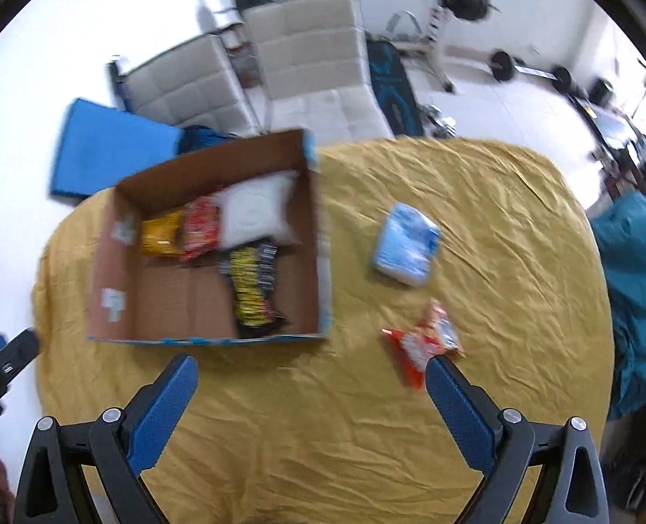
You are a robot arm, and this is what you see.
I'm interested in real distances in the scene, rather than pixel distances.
Straight-line distance, the point at 378,313 to the point at 147,136: 82.9 centimetres.
Relative to the camera, the point at 378,313 sits at a depth of 34.0 centimetres.
The point at 147,136 lies at roughly 66.4 centimetres from the camera.
Measured point to point, the point at 138,129 and the point at 129,129 are 3.3 centimetres apart.
As the crow flies, the point at 431,90 to the point at 383,70 is 39.9 centimetres.
